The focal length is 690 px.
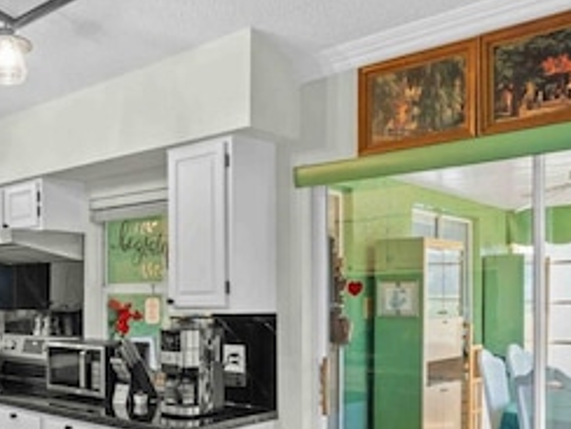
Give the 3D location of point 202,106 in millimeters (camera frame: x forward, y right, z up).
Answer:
(3262, -401, 484)

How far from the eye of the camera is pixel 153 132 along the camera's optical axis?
344 centimetres

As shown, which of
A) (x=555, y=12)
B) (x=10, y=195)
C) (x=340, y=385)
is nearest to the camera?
(x=555, y=12)

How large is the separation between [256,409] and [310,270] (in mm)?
741

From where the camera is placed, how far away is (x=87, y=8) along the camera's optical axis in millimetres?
3116

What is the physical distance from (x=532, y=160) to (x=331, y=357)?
125cm

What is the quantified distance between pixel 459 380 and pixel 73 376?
2.04 meters

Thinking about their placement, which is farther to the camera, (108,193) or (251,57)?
(108,193)

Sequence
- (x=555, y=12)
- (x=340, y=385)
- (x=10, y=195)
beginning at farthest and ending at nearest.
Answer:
(x=10, y=195), (x=340, y=385), (x=555, y=12)

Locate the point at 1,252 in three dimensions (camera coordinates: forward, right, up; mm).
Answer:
(4512, -1956, -247)

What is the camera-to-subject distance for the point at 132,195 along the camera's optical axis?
4.21 m

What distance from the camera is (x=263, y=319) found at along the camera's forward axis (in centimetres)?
349

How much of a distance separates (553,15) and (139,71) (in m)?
1.82

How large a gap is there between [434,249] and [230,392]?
1.22 metres

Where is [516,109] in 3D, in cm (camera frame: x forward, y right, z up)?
(292, 84, 38)

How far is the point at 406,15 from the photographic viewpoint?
10.1 feet

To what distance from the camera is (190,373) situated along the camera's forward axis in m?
3.38

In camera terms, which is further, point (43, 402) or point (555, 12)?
point (43, 402)

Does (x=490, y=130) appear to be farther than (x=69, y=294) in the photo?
No

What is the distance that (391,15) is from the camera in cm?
309

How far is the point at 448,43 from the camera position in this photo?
3103 mm

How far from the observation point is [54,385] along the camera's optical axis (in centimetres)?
381

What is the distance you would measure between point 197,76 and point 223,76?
152mm
